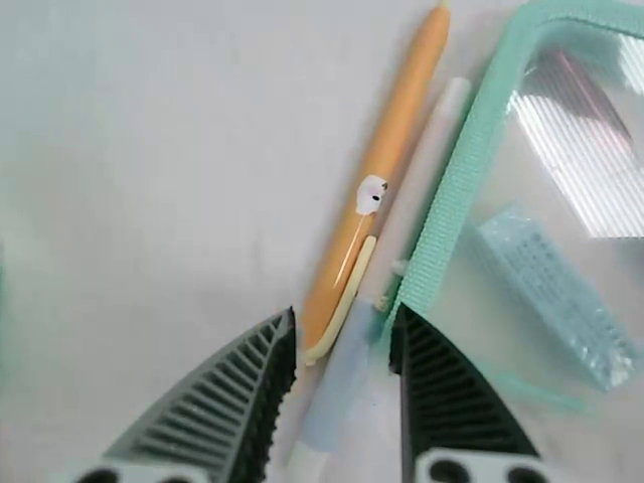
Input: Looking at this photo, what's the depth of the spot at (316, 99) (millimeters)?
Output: 175 mm.
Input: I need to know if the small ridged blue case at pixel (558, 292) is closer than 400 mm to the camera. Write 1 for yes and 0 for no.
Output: 1
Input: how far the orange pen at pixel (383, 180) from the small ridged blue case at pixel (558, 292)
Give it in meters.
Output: 0.069 m.
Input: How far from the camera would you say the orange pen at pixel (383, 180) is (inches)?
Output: 6.3 in.
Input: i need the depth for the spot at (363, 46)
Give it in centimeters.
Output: 17.6 cm.
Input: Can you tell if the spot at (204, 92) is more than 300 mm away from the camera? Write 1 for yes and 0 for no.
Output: 0
